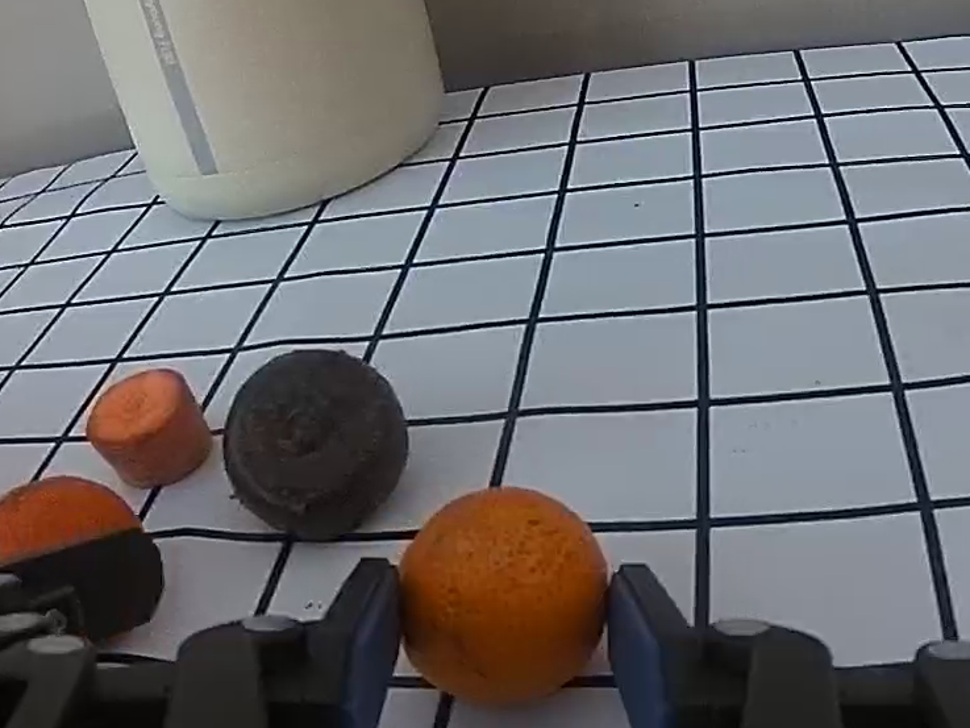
Question: Flicking between left and right images of a stereo camera here, which would appear to jump more: the small mandarin seen at [503, 578] or the dark round fruit seen at [313, 436]?
Answer: The small mandarin

Question: If the column index for the small mandarin seen at [503, 578] were accidentally copied from the dark round fruit seen at [313, 436], would it be too large or too small, with columns numbered left to right?
Answer: Too small

Question: Suppose the dark round fruit seen at [313, 436] is rotated so it points at the small mandarin seen at [503, 578]. Does it then point left or right in the camera's view?
Answer: Right

Question: Suppose a laser rangefinder on the camera measures both. Which reflection returns later, the dark round fruit seen at [313, 436] or the small mandarin seen at [503, 578]?
Answer: The dark round fruit

